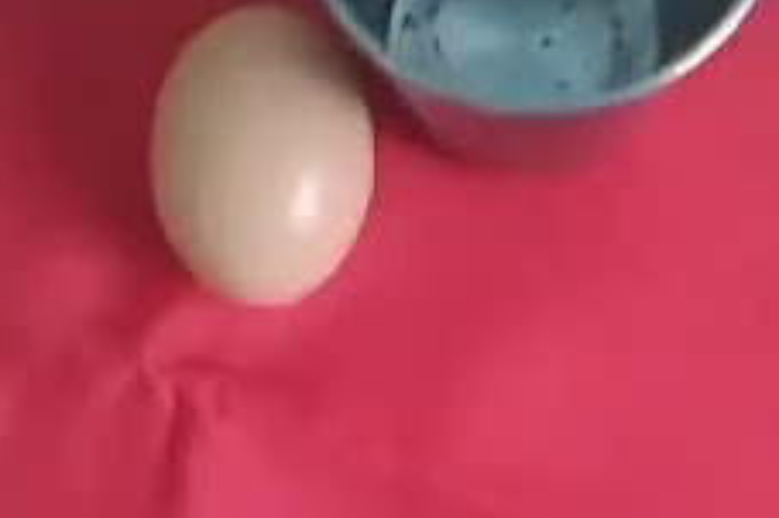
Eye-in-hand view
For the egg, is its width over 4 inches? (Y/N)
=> N.
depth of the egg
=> 12.1 inches.
